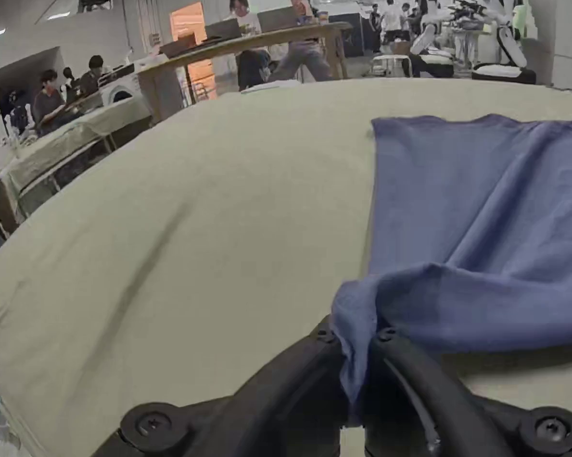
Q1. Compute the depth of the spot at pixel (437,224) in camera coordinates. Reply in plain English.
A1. In camera coordinates, the spot at pixel (437,224) has a depth of 20.9 cm.

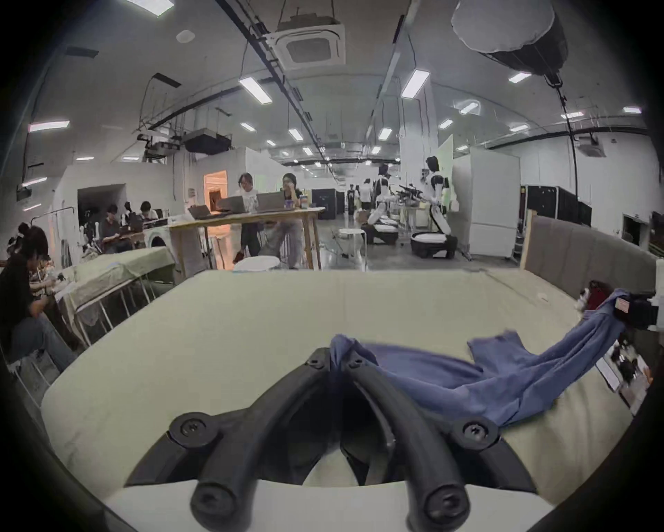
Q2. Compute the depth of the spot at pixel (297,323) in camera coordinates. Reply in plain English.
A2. In camera coordinates, the spot at pixel (297,323) has a depth of 54.3 cm.

